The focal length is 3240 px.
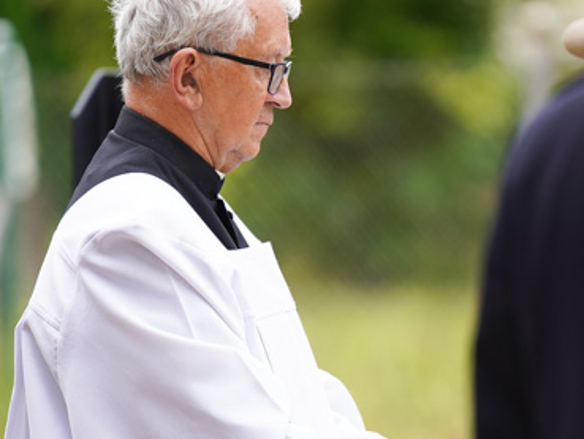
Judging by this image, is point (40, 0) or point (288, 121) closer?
point (288, 121)

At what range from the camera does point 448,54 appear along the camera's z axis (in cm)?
3409

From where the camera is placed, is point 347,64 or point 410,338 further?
point 347,64

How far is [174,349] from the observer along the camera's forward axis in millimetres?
4748

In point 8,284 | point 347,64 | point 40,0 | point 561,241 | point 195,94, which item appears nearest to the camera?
point 561,241

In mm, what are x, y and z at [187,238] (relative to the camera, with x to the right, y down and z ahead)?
(-158, 29, 4920)

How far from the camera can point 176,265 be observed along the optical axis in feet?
15.9

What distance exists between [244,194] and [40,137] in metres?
1.55

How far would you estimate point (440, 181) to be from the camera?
20.9m

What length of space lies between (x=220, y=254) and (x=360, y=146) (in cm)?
1633

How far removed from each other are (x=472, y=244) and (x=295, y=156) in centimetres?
148

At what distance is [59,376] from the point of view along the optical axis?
492 cm

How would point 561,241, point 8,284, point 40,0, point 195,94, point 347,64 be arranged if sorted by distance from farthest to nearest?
point 40,0
point 347,64
point 8,284
point 195,94
point 561,241

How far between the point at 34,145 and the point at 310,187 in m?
1.87

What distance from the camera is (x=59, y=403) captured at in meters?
5.01

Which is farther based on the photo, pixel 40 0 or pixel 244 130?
pixel 40 0

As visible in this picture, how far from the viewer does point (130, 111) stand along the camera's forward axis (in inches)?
208

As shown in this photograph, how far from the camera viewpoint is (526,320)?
3242 mm

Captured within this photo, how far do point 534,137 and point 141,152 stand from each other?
6.49 feet

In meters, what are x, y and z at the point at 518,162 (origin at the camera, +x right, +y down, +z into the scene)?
(0.23, -0.06, 3.25)

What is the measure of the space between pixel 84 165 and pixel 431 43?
27.8 metres

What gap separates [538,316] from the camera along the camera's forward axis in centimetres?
321

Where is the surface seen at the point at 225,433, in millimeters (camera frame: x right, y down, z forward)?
(-97, 312, 4736)
